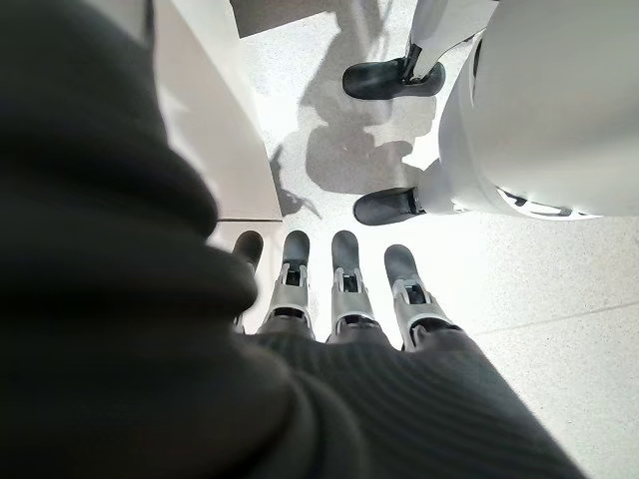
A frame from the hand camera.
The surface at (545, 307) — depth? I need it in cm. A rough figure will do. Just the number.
56

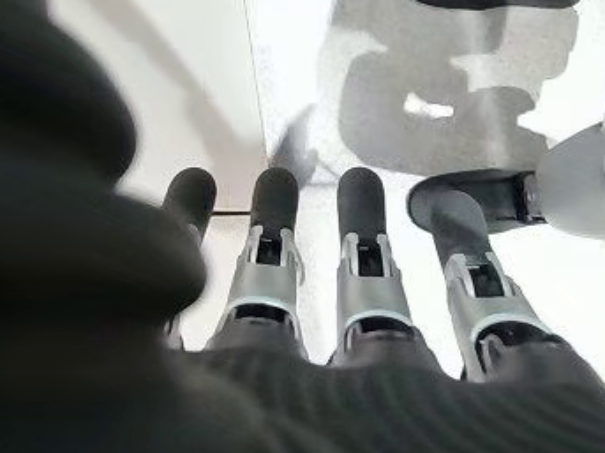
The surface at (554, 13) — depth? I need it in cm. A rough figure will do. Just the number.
58

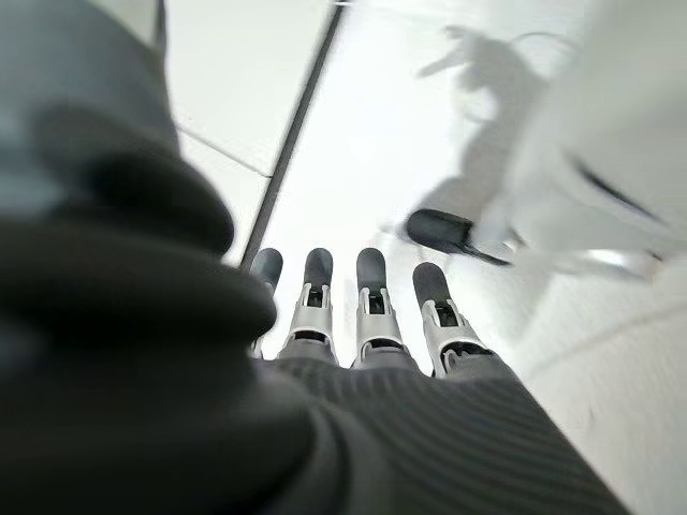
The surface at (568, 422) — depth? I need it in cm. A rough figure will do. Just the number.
49

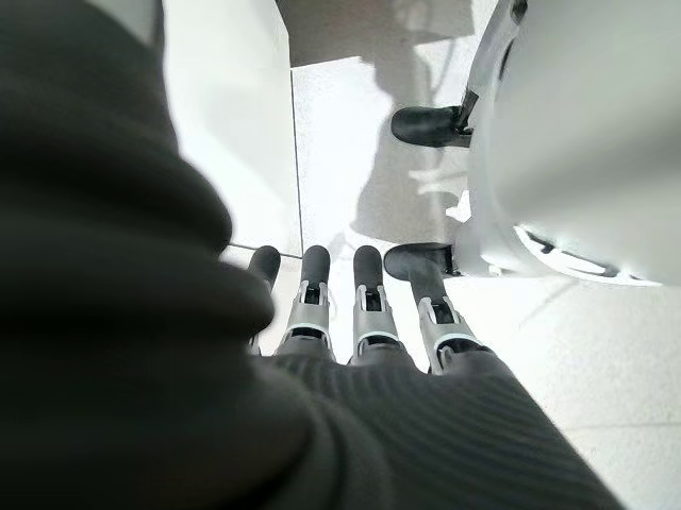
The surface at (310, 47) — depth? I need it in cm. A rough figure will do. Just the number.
70

